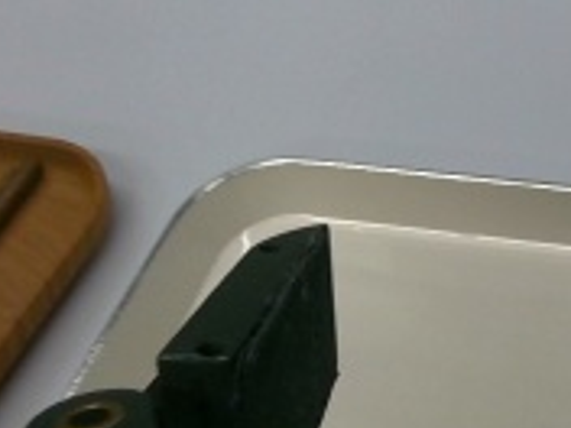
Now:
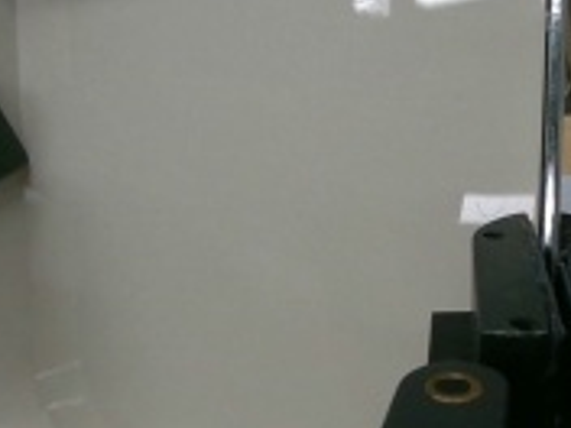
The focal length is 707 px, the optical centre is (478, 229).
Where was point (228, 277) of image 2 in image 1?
out of view
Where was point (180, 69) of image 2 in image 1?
out of view
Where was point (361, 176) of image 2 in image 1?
out of view
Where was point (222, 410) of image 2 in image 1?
out of view
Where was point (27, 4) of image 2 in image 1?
out of view
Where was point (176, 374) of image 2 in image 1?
out of view
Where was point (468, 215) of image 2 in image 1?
out of view
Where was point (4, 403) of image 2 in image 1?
out of view
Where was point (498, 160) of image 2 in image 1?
out of view
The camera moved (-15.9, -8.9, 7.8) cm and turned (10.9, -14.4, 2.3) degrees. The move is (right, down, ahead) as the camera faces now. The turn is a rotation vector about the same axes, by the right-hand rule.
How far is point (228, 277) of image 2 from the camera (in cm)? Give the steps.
In image 1: out of view, so can't triangulate
Depth by eye ≈ 16.2 cm
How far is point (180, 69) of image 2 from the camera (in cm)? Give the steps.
In image 1: out of view, so can't triangulate
Depth by eye ≈ 17.1 cm
